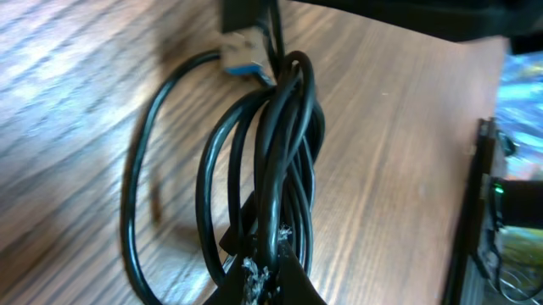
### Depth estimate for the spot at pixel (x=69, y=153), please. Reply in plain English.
Measured from the camera, the spot at pixel (x=69, y=153) is 0.106 metres away.

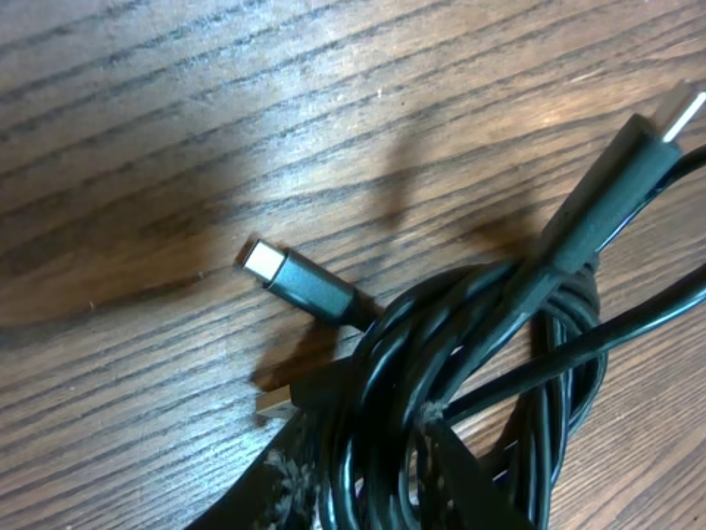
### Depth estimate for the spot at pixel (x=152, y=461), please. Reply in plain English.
Measured from the camera, the spot at pixel (x=152, y=461) is 0.123 metres away.

